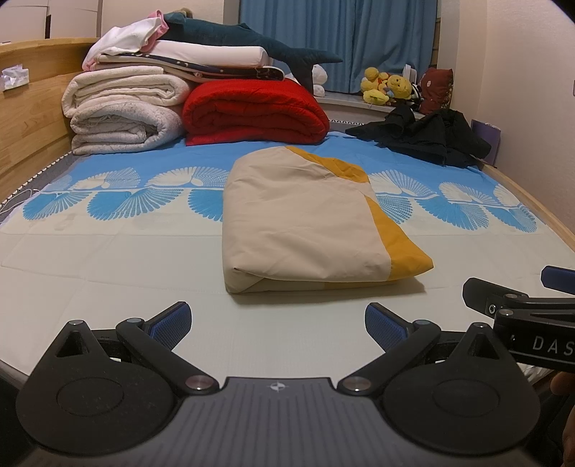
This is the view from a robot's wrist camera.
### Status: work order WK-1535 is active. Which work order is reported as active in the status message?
The active work order is WK-1535.

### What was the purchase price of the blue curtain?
The purchase price of the curtain cannot be determined from the photo.

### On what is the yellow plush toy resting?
The yellow plush toy is resting on the ledge by the window.

### Which is closer to the camera if you compare the spot at 93,285 and the spot at 393,125? Tell me briefly.
The spot at 93,285, I think.

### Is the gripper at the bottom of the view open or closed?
It is open.

### The dark plush shark @ 252,40 nearer to the lens than the bed @ 108,259? (yes/no)
No

